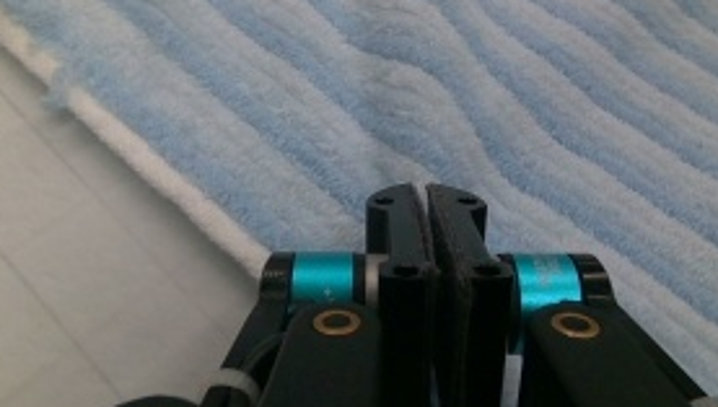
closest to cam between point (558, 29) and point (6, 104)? Point (6, 104) is nearer.
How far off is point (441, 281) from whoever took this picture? It's about 84mm away.
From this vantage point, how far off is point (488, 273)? 77mm from the camera.
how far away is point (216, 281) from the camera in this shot I'd say 107mm.
